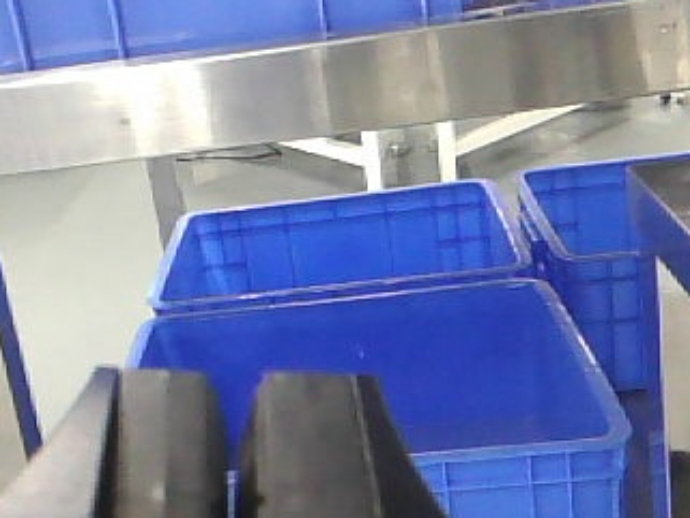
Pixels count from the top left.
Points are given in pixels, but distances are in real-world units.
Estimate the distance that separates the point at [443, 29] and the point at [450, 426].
My estimate is 61.6 cm.
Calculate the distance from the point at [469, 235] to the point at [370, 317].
~33.5 cm
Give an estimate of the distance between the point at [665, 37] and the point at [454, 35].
About 12.0 cm, straight-line.
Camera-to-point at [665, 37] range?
Maybe 64.8 cm.
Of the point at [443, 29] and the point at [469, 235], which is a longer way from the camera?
That's the point at [469, 235].
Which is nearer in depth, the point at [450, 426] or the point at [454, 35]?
The point at [454, 35], it seems.
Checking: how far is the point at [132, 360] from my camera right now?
Around 101.8 cm.
